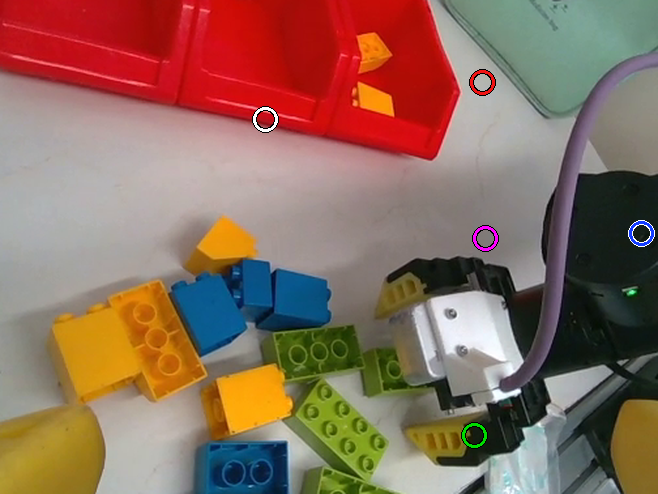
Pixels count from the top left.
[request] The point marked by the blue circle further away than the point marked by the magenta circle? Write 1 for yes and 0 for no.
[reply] 0
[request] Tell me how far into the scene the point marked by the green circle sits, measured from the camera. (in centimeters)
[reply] 31.3
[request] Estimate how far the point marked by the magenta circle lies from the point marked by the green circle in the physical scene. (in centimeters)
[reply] 24.3
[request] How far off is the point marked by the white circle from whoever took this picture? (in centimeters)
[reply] 40.4
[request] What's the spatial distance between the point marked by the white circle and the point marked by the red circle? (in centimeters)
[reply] 36.8
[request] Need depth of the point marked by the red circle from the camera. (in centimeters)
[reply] 65.2
